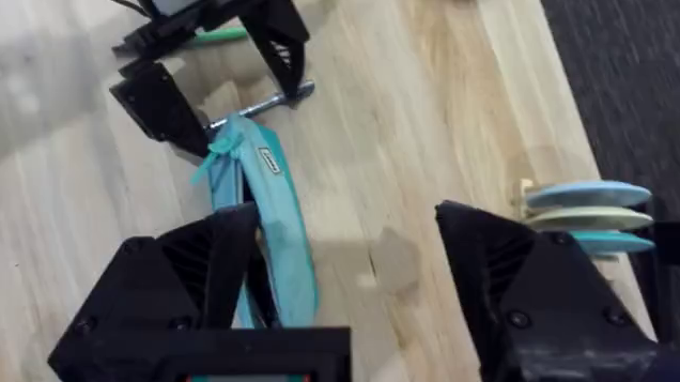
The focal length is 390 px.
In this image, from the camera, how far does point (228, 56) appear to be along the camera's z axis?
44.4 centimetres

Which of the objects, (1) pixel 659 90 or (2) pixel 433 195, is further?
(1) pixel 659 90

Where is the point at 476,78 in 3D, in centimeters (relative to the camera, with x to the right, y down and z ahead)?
(17.0, -14.0, 48.2)

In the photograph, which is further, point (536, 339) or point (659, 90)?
point (659, 90)

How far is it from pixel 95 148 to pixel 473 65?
0.444 meters

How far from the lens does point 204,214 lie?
1.392ft

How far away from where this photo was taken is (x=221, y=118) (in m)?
0.436

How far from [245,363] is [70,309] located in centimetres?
40.1

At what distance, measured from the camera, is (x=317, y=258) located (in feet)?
1.431

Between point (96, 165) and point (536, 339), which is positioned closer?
point (536, 339)

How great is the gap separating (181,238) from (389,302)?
330 mm

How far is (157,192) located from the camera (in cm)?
42.1

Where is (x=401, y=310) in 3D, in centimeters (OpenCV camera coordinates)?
(7.0, 13.6, 44.3)

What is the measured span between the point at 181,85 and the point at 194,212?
0.142 meters

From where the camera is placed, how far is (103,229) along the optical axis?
1.346 ft

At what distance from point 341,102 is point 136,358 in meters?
0.389

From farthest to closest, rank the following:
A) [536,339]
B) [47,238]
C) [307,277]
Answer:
1. [47,238]
2. [307,277]
3. [536,339]

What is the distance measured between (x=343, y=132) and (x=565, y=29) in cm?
145.7

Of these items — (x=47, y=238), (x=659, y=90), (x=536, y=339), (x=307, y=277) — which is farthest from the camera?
(x=659, y=90)

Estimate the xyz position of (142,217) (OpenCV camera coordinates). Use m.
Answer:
(-0.208, 0.028, 0.416)

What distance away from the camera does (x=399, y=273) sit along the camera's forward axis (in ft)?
1.466

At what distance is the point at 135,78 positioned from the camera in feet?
1.023

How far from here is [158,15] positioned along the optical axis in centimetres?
29.8
